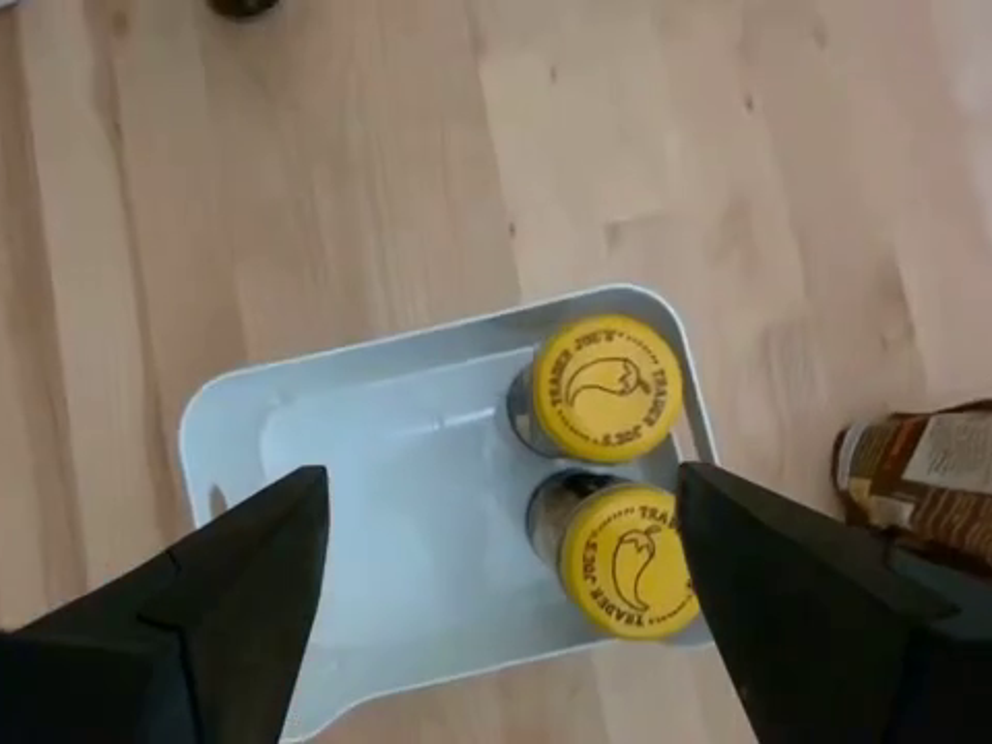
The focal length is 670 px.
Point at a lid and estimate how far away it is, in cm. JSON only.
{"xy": [606, 373], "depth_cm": 21.7}
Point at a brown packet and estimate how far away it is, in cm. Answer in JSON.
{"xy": [968, 476], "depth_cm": 25.2}
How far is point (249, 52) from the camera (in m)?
0.347
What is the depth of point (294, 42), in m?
0.347
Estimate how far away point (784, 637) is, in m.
0.077
